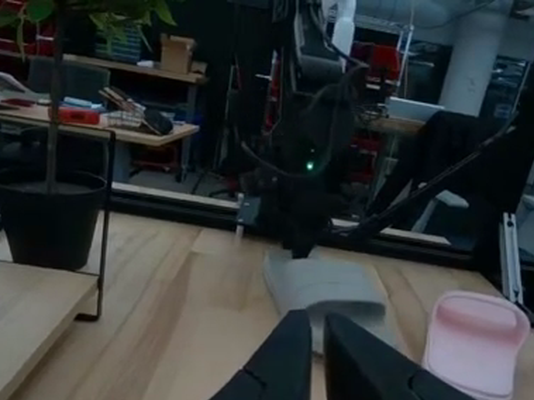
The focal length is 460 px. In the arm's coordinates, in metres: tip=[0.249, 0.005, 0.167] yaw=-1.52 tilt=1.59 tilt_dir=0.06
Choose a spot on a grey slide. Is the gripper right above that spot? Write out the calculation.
Grey slide: at (320, 286)
Going straight down, the gripper lands: below the picture
Gap right in the picture ≈ 0.062 m
Gap up in the picture ≈ 0.368 m
Picture right, in the arm's axes = (cos(yaw), sin(yaw)) = (cos(-1.52), sin(-1.52)) = (0.051, -0.999)
Picture up, in the arm's axes = (-sin(yaw), cos(yaw)) = (0.999, 0.051)
Move = gap right · picture right + gap up · picture up = 0.062 · (0.051, -0.999) + 0.368 · (0.999, 0.051) = (0.371, -0.043) m
Goal = tip + move = (0.249, 0.005) + (0.371, -0.043) = (0.620, -0.038) m
Length of the move = √(0.371² + (-0.043)²) = 0.373 m
Lined up (within 0.02 m)? 0.373 ≥ 0.02, so no
